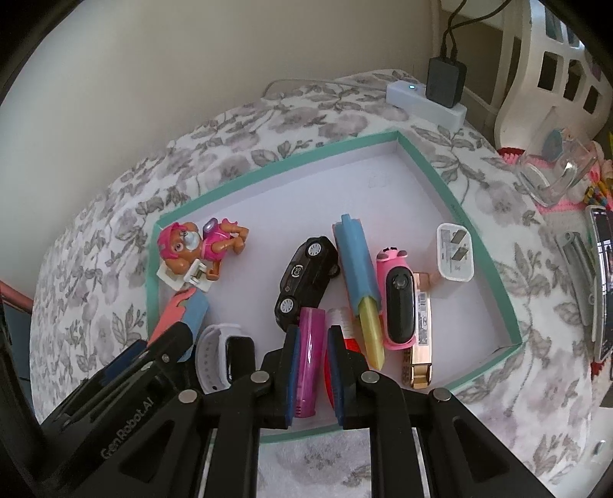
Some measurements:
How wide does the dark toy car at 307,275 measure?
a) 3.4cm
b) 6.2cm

a) 3.4cm

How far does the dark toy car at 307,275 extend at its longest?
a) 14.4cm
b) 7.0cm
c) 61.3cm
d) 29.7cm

b) 7.0cm

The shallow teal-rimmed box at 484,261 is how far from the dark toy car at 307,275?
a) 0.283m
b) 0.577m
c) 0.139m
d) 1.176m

c) 0.139m

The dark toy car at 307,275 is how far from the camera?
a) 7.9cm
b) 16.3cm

b) 16.3cm

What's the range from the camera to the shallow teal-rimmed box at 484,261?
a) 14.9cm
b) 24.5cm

a) 14.9cm

